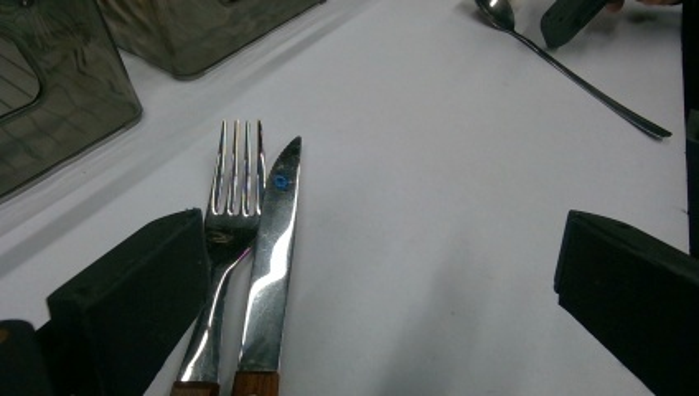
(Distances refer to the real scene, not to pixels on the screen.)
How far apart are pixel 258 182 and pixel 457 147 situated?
0.105 m

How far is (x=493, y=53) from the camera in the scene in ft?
0.840

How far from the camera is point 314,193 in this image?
0.163m

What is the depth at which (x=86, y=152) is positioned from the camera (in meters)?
0.165

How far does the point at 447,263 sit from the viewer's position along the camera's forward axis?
148 millimetres

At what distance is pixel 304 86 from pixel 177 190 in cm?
9.7

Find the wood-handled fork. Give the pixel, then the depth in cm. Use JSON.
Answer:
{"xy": [229, 205], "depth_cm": 15.4}

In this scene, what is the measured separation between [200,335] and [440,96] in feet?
0.595

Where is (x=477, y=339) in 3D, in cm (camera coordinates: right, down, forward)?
(4.6, 5.1, 12.9)

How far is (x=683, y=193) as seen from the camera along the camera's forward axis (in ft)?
0.606

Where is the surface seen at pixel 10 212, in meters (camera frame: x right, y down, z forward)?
(-0.136, 0.006, 0.143)

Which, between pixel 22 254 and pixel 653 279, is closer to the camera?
pixel 653 279

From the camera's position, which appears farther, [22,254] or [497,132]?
[497,132]

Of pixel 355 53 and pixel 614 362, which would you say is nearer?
pixel 614 362

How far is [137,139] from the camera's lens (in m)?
0.174

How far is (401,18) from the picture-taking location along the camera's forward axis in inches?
10.85

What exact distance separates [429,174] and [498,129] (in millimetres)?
59

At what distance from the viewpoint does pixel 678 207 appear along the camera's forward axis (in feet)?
0.586
